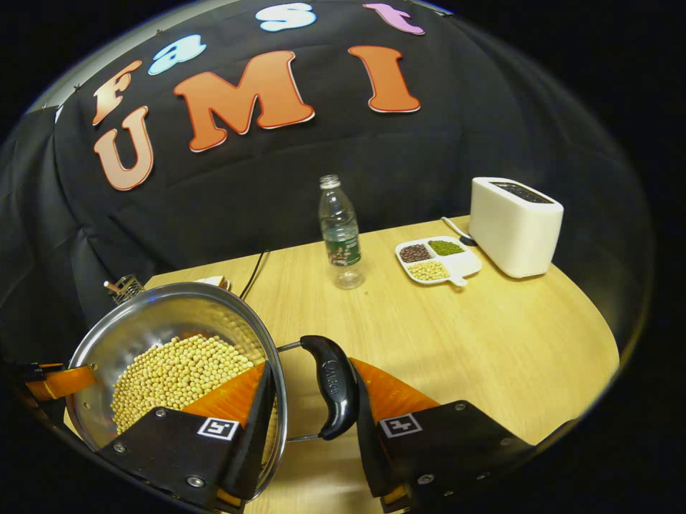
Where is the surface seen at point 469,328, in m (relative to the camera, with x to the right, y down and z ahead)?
(0.187, 0.113, 0.279)

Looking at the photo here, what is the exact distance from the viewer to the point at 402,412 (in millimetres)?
72

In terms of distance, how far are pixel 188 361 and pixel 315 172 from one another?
554 mm

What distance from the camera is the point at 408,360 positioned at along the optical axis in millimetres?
258

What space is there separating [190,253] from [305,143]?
20.52 inches

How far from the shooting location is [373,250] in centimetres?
51.6

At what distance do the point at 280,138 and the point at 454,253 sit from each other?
509 mm

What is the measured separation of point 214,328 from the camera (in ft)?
0.608

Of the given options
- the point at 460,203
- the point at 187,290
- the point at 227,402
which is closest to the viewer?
the point at 227,402

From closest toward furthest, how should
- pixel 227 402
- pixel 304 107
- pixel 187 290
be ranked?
pixel 227 402
pixel 187 290
pixel 304 107

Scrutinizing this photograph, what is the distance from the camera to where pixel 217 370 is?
15.7 cm

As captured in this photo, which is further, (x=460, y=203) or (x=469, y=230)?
(x=460, y=203)

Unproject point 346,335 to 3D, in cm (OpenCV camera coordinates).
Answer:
(0.8, 12.8, 31.7)

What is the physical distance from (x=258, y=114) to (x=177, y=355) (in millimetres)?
598

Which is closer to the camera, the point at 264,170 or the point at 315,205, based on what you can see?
the point at 264,170

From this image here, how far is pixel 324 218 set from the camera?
1.144ft

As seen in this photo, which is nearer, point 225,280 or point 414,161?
point 225,280

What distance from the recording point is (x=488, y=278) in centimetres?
36.1

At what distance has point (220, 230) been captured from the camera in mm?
605

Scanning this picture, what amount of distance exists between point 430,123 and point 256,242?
0.660 meters

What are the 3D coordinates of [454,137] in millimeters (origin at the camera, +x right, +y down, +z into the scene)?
(352, -399, 537)

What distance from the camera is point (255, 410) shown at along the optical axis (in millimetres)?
72

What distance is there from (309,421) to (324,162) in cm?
60.9
